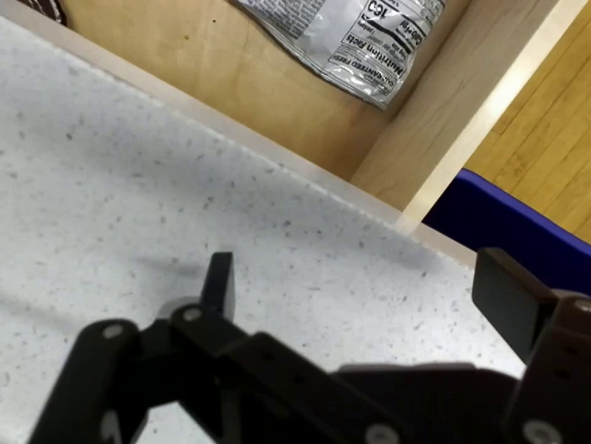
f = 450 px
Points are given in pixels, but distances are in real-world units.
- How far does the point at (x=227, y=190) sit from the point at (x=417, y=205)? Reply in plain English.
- Close to 112 millimeters.
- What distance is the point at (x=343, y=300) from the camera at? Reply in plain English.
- Around 185 millimeters.
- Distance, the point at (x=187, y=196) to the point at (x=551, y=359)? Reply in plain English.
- Around 117 millimeters.
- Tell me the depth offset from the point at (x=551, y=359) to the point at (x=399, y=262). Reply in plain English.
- I'd say 87 millimeters.
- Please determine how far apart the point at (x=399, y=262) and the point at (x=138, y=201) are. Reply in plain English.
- Approximately 102 millimeters.
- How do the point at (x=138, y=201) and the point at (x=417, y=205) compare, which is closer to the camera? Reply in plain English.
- Pretty sure it's the point at (x=138, y=201).
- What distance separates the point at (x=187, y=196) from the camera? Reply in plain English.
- About 160 millimeters.
